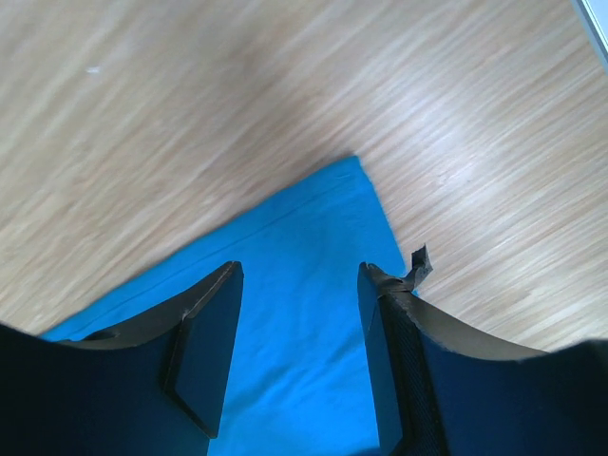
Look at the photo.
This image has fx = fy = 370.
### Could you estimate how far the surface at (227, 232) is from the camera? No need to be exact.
about 21 cm

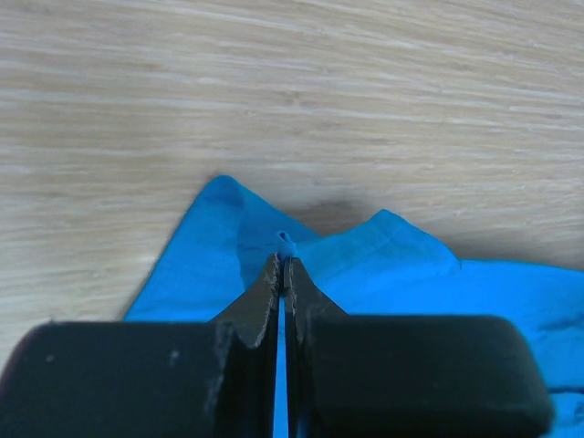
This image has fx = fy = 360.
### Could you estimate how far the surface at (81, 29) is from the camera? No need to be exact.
about 22 cm

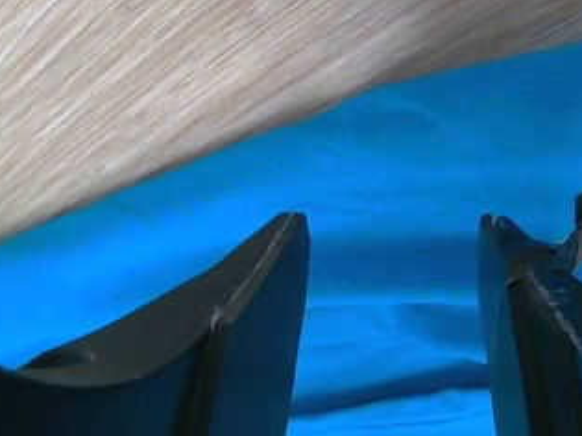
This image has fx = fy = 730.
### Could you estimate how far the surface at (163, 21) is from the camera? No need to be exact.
about 20 cm

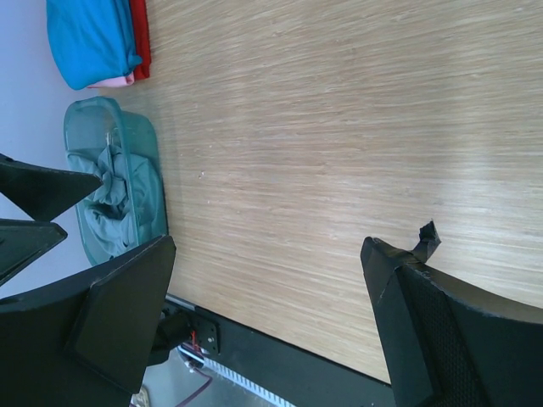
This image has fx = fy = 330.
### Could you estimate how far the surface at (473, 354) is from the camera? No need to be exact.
about 7 cm

